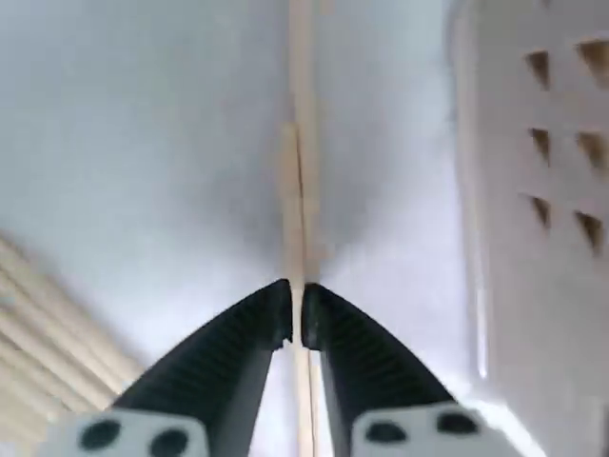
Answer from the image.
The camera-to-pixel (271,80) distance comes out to 116 millimetres.
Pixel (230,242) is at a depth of 127 millimetres.
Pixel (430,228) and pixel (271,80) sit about 65 millimetres from each other.
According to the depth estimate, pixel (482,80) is 118 millimetres from the camera.
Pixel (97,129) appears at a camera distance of 114 millimetres.
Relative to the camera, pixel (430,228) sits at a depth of 134 millimetres.
